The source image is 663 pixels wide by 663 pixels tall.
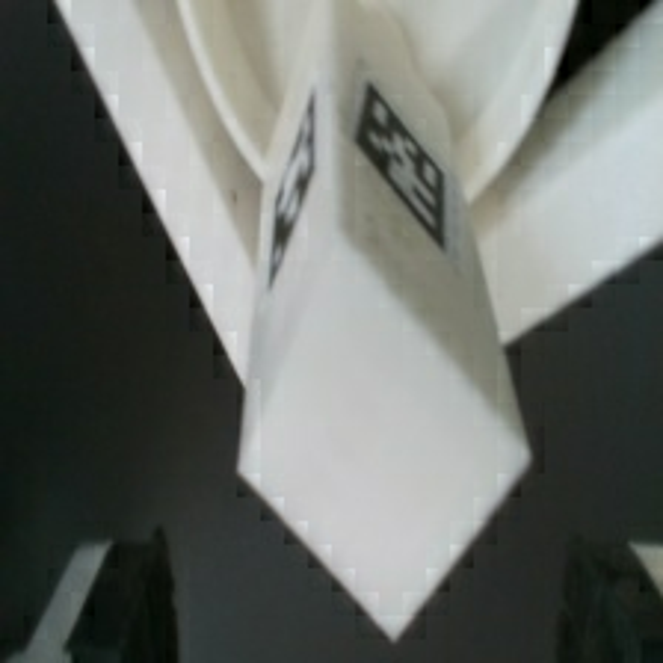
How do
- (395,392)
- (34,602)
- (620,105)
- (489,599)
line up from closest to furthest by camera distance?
(395,392)
(620,105)
(489,599)
(34,602)

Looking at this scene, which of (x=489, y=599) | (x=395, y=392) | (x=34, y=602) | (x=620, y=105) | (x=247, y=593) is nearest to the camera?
(x=395, y=392)

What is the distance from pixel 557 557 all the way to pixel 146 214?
0.595ft

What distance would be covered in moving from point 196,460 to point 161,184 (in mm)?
98

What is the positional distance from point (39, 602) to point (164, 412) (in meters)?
0.140

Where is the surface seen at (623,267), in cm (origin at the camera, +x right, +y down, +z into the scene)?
(9.2, -1.1, 15.0)

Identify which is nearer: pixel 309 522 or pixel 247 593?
pixel 309 522

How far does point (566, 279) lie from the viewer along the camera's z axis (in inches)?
4.82

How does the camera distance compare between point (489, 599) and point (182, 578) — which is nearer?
point (489, 599)

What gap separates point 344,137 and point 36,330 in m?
0.190

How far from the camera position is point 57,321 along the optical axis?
207 millimetres

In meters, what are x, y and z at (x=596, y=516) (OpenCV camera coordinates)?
(0.101, 0.041, 0.182)

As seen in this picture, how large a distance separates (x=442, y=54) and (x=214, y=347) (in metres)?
0.113

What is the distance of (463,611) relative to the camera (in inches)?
8.33

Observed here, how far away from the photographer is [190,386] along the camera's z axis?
20.3cm

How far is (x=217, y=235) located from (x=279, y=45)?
0.121 ft

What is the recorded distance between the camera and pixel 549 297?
0.410 feet

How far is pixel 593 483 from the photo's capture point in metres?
0.177

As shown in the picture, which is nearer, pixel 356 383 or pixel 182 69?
pixel 356 383

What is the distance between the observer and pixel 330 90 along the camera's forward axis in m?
0.088

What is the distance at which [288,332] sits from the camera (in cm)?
7.6

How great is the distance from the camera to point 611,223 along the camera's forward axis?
0.380ft

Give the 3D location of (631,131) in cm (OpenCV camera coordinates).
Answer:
(6.9, -2.5, 10.9)
